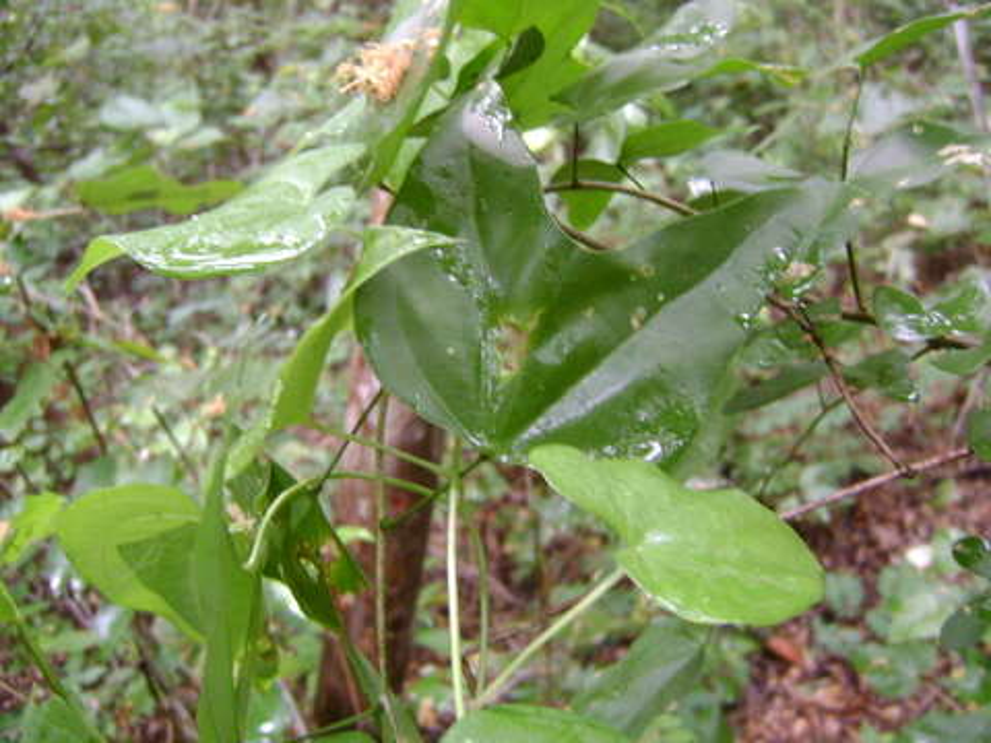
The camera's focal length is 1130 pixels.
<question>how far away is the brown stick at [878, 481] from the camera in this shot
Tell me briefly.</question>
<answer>Roughly 0.419 m.</answer>
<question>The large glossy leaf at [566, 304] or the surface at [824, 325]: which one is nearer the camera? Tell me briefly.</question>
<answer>Should be the large glossy leaf at [566, 304].</answer>
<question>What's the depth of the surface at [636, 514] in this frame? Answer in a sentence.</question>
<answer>The camera is 0.310 m from the surface at [636, 514].</answer>
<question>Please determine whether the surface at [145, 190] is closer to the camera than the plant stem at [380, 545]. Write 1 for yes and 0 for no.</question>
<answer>0</answer>
